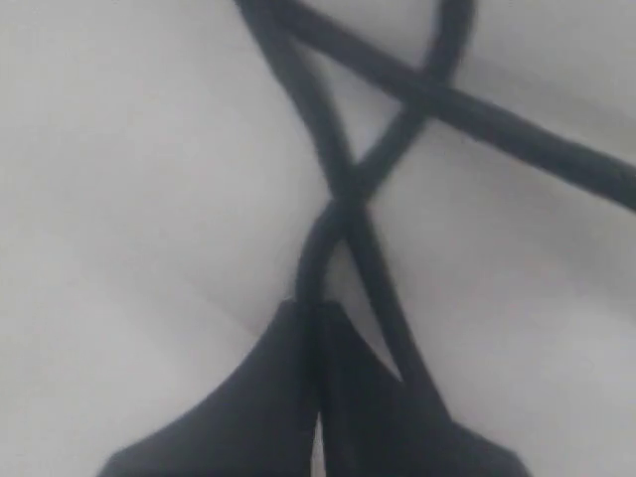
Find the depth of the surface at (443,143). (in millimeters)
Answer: 104 millimeters.
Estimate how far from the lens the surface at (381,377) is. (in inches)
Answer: About 3 inches from the camera.
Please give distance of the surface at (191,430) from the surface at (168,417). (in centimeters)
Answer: Looks like 9 centimeters.
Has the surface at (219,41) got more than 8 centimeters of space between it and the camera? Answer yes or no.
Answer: yes
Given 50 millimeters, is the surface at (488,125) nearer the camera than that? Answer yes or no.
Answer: no
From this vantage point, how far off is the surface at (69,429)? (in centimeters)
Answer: Approximately 15 centimeters.
